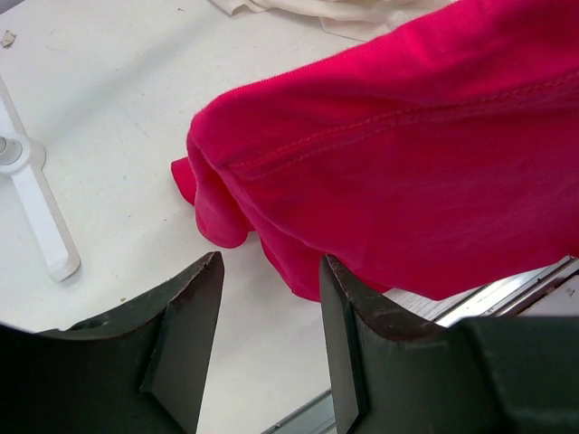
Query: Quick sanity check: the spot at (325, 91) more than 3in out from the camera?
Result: Yes
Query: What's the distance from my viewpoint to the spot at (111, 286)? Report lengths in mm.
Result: Close to 427mm.
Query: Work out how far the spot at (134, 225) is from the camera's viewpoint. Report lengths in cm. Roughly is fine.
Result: 44cm, roughly.
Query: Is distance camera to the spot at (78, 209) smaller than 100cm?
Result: Yes
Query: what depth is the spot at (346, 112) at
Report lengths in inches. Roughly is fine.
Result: Maybe 5in.
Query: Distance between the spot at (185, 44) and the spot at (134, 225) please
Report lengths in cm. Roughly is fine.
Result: approx 26cm
